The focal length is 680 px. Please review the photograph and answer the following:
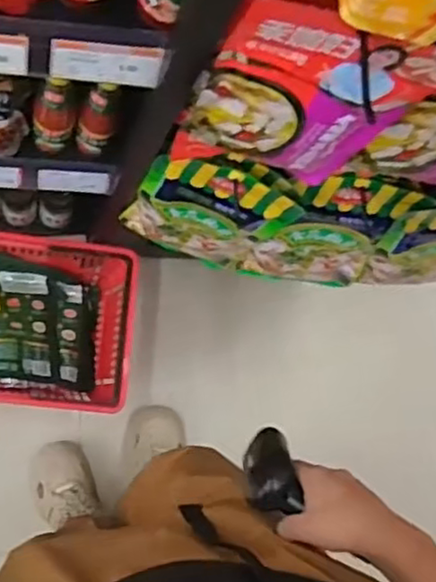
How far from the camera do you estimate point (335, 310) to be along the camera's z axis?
4.912 feet

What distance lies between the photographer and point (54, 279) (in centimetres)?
127.0

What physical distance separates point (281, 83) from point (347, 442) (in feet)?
3.55

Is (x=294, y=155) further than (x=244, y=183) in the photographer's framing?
No

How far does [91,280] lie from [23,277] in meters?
0.14

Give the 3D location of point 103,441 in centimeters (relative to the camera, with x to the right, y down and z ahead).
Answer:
(-22.8, 30.0, 131.7)

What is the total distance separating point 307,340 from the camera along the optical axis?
1508 millimetres

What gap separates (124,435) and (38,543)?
662 millimetres

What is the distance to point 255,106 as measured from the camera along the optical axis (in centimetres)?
61.6

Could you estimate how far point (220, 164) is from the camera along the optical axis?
801mm

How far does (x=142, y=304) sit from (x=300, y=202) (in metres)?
0.61

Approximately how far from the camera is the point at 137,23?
1.986 feet

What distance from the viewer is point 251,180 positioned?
812 mm

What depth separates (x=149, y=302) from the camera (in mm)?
1401

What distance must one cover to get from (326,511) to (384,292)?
0.96 meters

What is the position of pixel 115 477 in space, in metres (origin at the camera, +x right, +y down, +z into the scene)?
(-0.205, 0.373, 1.317)

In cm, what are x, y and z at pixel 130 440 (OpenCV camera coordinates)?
(-17.4, 29.8, 132.2)

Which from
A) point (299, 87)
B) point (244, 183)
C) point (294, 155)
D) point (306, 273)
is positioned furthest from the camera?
point (306, 273)

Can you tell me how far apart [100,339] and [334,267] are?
19.75 inches

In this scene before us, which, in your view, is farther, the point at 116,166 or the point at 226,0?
the point at 116,166

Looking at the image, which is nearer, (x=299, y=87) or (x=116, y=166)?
(x=299, y=87)

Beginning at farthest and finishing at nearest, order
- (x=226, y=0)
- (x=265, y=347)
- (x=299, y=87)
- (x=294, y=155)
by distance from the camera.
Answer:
1. (x=265, y=347)
2. (x=294, y=155)
3. (x=299, y=87)
4. (x=226, y=0)

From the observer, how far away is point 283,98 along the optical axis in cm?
60.3
